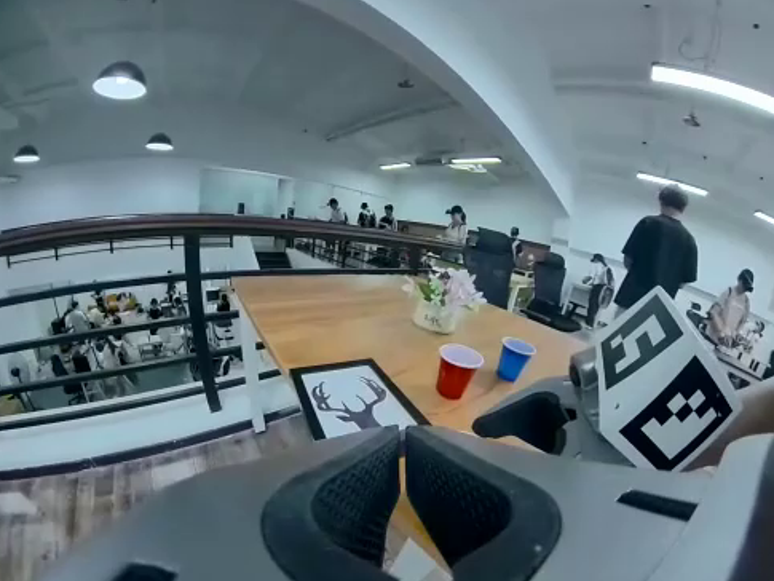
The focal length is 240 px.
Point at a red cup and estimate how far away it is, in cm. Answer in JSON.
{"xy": [452, 382], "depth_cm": 38.6}
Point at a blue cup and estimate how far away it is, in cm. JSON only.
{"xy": [516, 353], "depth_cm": 45.8}
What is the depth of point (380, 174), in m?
6.014
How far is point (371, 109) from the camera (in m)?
3.918
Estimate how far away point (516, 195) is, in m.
4.968
